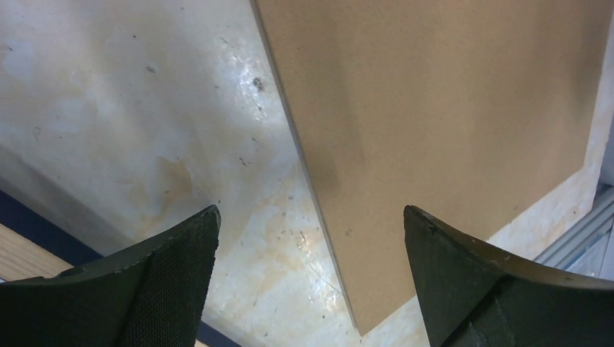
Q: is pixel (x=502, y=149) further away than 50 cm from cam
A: No
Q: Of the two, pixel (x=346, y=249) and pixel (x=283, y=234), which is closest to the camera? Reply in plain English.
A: For pixel (x=346, y=249) versus pixel (x=283, y=234), closer to the camera is pixel (x=283, y=234).
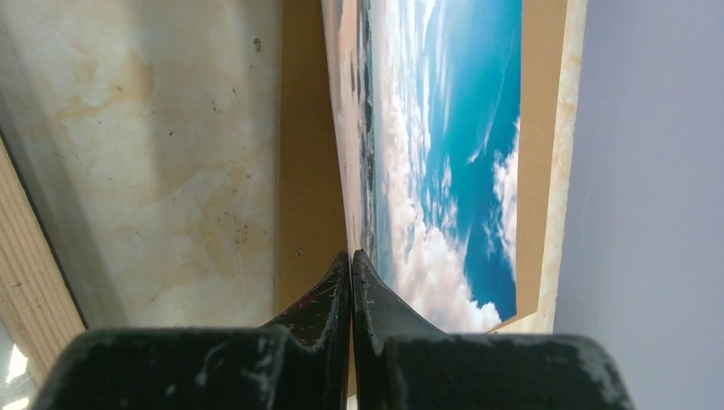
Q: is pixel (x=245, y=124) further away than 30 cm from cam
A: No
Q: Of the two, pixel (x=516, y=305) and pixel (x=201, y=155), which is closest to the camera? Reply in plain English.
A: For pixel (x=516, y=305) versus pixel (x=201, y=155), closer to the camera is pixel (x=201, y=155).
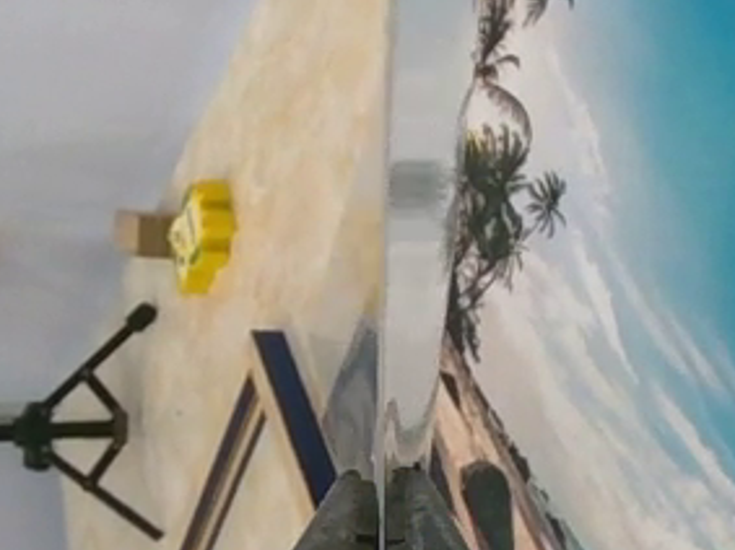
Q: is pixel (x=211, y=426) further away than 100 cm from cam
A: No
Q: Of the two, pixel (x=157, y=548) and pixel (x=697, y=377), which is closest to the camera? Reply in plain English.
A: For pixel (x=157, y=548) versus pixel (x=697, y=377), closer to the camera is pixel (x=697, y=377).
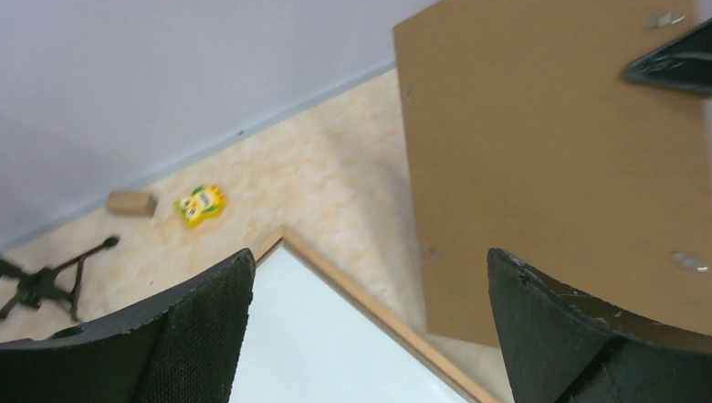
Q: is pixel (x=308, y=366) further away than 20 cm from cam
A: Yes
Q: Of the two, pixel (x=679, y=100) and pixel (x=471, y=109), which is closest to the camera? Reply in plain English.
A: For pixel (x=679, y=100) versus pixel (x=471, y=109), closer to the camera is pixel (x=679, y=100).
